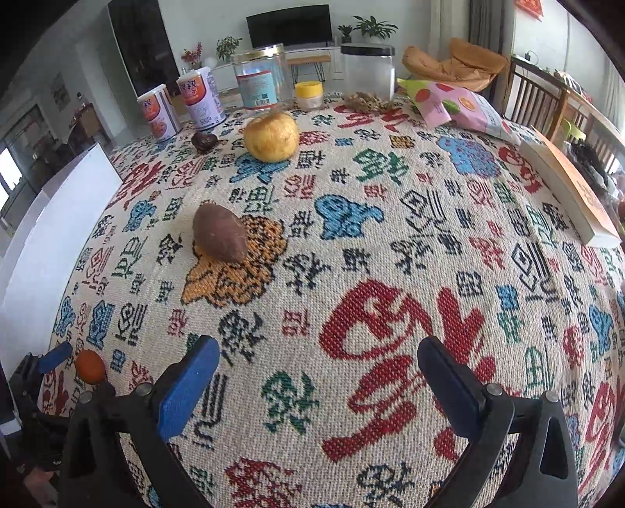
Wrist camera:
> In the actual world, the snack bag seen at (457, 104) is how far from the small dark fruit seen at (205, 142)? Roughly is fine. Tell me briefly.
~38 centimetres
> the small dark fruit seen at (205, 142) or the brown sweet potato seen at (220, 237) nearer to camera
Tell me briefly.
The brown sweet potato, it seems.
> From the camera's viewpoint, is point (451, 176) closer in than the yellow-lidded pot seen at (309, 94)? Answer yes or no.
yes
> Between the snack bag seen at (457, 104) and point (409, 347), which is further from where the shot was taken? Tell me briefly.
The snack bag seen at (457, 104) is further away.
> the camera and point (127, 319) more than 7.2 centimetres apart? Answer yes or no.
yes
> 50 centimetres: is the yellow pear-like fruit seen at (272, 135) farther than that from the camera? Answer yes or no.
no
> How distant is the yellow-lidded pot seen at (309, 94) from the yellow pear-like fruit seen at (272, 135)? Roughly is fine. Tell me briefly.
About 17 centimetres.
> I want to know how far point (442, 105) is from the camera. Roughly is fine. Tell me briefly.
Looks like 25 centimetres.
